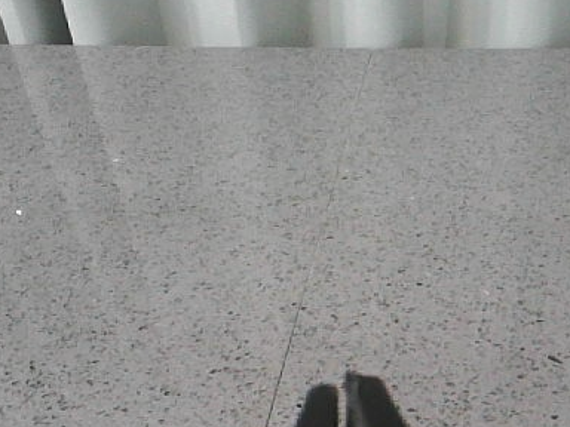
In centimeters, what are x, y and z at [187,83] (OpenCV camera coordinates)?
(-7.9, -10.6, 60.7)

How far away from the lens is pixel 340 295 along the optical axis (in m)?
0.374

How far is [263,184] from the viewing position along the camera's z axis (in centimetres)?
47.0

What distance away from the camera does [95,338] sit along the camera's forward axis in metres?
0.365

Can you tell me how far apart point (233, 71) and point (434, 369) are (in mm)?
368

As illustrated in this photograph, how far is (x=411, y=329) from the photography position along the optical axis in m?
0.349

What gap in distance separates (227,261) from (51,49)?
0.380 metres

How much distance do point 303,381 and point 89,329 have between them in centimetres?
11.5

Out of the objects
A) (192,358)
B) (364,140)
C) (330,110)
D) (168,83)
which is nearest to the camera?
(192,358)

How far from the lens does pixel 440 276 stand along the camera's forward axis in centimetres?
38.0

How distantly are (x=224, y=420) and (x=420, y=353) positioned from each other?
94mm

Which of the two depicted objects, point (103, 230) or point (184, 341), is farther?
point (103, 230)

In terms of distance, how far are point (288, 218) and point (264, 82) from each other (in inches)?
7.73

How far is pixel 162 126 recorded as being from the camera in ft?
1.798

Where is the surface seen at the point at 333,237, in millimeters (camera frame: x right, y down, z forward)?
(28, 14, 417)

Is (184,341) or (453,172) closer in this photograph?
(184,341)

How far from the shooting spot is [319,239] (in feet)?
1.366

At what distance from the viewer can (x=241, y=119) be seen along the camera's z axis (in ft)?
1.802

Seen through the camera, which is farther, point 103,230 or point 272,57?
point 272,57

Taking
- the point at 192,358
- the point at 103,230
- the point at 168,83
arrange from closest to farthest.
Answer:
the point at 192,358
the point at 103,230
the point at 168,83

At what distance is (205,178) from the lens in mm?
483

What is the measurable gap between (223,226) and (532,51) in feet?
1.083

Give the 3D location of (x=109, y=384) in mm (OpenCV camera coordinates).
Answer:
(-80, 78, 339)
